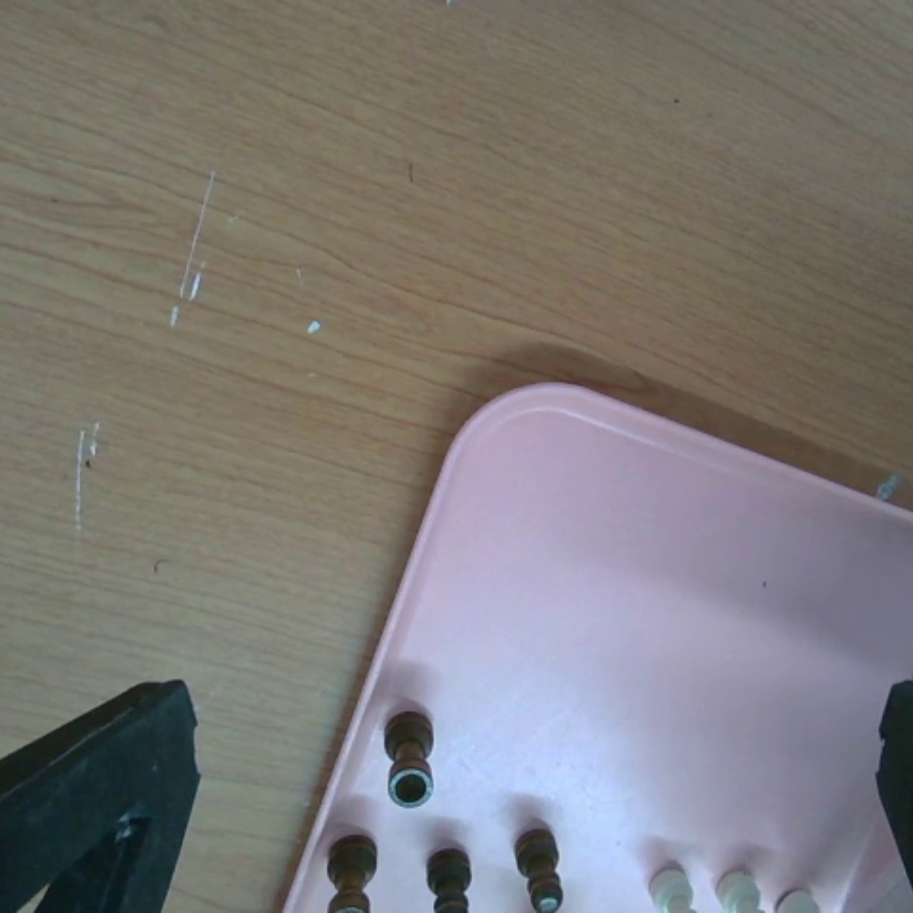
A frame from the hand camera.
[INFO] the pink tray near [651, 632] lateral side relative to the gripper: right
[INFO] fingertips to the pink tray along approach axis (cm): 14
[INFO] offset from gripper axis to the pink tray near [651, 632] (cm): right: 4 / down: 9
